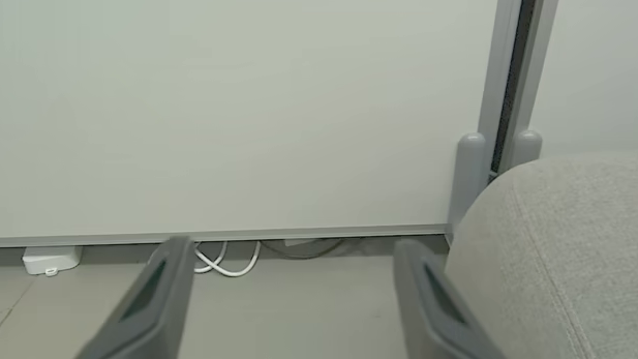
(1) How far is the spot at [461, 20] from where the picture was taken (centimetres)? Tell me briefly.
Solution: Maybe 66.0 cm.
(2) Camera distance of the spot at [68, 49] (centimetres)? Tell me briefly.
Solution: It's 67.2 cm away.
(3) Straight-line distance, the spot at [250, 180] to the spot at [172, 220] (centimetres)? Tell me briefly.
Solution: Just about 15.6 cm.
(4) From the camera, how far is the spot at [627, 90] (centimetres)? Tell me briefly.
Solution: Roughly 70.6 cm from the viewpoint.
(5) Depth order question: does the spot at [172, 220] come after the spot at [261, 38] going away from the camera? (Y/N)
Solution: Y.
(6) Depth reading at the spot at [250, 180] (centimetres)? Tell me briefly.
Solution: Somewhere near 77.7 cm.
